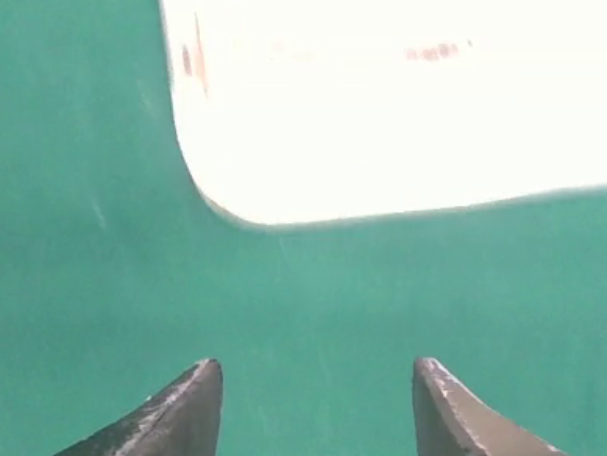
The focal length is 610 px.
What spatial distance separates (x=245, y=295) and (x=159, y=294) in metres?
0.039

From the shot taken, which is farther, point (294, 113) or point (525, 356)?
point (525, 356)

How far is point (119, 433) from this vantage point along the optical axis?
0.323 ft

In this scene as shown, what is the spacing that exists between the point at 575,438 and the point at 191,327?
212 mm

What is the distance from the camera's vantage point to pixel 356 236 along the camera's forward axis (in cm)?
29.1

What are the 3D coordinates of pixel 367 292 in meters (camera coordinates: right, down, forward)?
(0.031, 0.032, 0.294)

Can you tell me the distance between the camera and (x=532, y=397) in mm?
308

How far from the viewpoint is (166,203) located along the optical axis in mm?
281

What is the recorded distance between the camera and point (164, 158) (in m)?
0.280

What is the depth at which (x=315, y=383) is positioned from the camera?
0.964 ft

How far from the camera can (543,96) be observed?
0.298 metres

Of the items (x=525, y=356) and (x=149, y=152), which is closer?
(x=149, y=152)

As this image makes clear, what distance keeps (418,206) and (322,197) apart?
4.8 cm

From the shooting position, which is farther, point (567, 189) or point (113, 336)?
point (567, 189)

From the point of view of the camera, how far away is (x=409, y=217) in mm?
294

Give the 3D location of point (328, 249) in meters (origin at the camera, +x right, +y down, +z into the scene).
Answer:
(0.012, 0.010, 0.290)

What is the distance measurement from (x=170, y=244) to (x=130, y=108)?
62 millimetres

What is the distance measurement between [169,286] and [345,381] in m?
0.096

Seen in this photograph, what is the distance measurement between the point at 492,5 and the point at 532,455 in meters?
0.258

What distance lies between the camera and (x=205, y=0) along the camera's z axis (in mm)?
276

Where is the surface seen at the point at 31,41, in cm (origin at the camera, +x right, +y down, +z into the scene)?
(-11.4, -7.8, 27.1)
